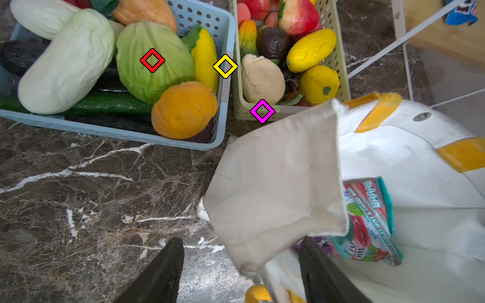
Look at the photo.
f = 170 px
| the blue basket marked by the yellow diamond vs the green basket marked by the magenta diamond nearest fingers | The green basket. |
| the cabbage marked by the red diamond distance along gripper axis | 16.5 cm. |
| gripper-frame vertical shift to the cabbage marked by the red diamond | 8.9 cm up. |
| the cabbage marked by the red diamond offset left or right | 10.2 cm to the left. |
